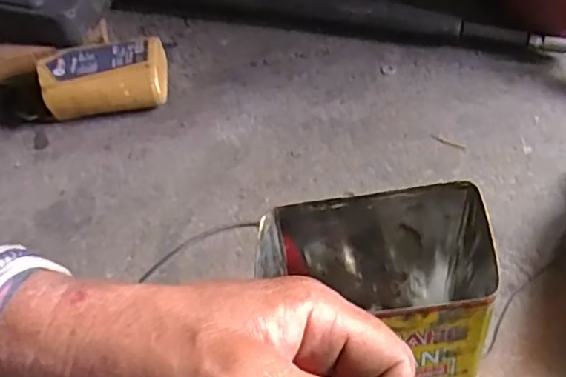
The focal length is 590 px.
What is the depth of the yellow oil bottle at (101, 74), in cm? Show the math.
Endpoints: (38, 89), (168, 70)
Physical size ≈ 19.1 cm
Size in pixels = √((168 − 38)² + (89 − 70)²) = 131 px
Distance from the camera = focal length × physical size ÷ size in pixels = 590 × 19.1 ÷ 131 = 86.0 cm
